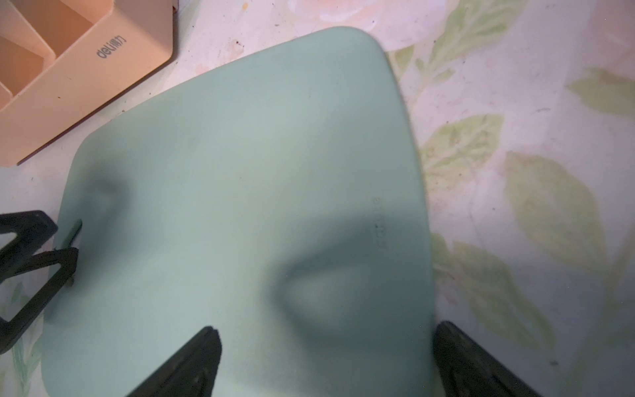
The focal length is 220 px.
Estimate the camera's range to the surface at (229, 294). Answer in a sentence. The picture puts the surface at (229, 294) at a depth of 13.4 cm.
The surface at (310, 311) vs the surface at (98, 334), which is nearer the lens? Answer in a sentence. Of the surface at (310, 311) and the surface at (98, 334), nearest the camera position is the surface at (310, 311).
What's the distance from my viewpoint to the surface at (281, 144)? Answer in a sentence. In camera coordinates, the surface at (281, 144) has a depth of 13.8 cm.
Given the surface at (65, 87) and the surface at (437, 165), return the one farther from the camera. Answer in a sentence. Between the surface at (437, 165) and the surface at (65, 87), the one that lies farther from the camera is the surface at (65, 87).
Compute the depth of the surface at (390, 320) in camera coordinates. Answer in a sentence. From the viewpoint of this photo, the surface at (390, 320) is 10.1 cm away.
